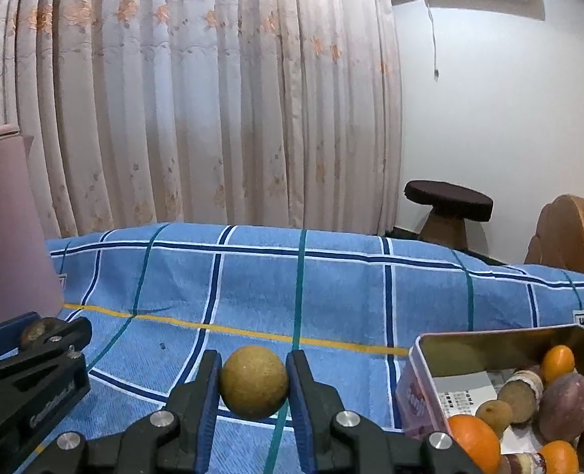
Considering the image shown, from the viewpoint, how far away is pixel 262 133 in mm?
1241

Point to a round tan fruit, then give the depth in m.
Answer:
(253,382), 0.097 m

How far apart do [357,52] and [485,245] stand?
1661mm

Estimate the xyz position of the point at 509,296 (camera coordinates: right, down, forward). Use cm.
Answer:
(20.4, 4.5, 23.3)

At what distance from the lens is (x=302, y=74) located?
1.34 meters

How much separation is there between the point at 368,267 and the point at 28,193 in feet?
1.12

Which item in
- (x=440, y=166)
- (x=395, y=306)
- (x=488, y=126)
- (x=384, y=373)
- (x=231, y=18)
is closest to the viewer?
(x=384, y=373)

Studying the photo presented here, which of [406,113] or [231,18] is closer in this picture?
[231,18]

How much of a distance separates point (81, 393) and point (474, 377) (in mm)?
263

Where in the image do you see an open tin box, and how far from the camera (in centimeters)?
(474, 342), 18.9 centimeters

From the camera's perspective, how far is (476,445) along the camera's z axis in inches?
4.34

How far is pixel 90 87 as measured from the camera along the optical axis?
0.69 m

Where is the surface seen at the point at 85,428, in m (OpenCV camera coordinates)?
(-0.134, 0.123, 0.141)

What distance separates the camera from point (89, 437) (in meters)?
0.14

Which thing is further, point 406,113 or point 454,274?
point 406,113

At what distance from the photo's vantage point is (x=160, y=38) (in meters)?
0.83

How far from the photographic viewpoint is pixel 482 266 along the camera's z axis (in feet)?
0.87

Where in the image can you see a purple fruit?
(567, 405)

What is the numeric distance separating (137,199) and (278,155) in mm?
621

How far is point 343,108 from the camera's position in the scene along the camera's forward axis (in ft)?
5.58

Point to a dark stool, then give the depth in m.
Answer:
[448, 206], 1.715 m
